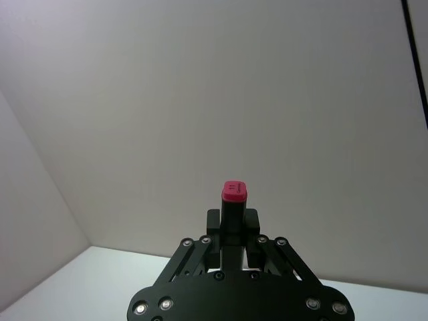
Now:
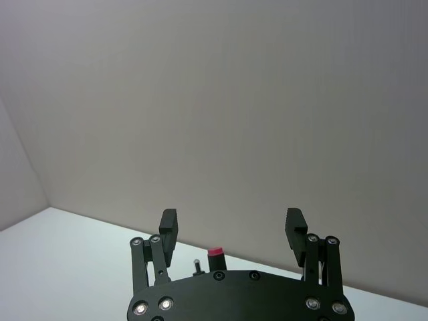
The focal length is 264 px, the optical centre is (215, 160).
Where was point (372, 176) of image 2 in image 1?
[347, 185]
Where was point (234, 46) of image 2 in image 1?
[215, 96]
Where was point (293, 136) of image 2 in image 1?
[277, 160]
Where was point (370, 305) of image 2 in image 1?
[373, 298]
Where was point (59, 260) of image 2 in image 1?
[104, 292]
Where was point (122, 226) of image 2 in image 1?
[154, 254]
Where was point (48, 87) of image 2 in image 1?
[76, 145]
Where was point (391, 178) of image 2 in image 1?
[363, 184]
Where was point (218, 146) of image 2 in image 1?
[220, 175]
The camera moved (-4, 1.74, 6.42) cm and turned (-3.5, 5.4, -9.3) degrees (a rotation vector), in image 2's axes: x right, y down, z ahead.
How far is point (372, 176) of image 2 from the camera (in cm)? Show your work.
Match in image 1: (347, 185)
Lens distortion: small
Without the rotation = (347, 185) rotated by (3.5, -5.4, 9.3) degrees = (312, 186)
Shift in x = 312 − 372 = -60 px
Pixels from centre = 312 − 215 = 97 px
Depth = (focal length × move right − pixels from centre × move ahead) ÷ shift = (264 × (-4) − 97 × 6.42) ÷ (-60) = (-1056 − 622.74) ÷ (-60) = -1678.74 ÷ (-60) = 28.0 cm
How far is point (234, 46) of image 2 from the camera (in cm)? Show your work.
Match in image 1: (215, 96)
Lens distortion: small
Without the rotation = (215, 96) rotated by (3.5, -5.4, 9.3) degrees = (202, 77)
Shift in x = 202 − 234 = -32 px
Pixels from centre = 202 − 215 = -13 px
Depth = (focal length × move right − pixels from centre × move ahead) ÷ shift = (264 × (-4) − (-13) × 6.42) ÷ (-32) = (-1056 − (-83.46)) ÷ (-32) = -972.54 ÷ (-32) = 30.4 cm
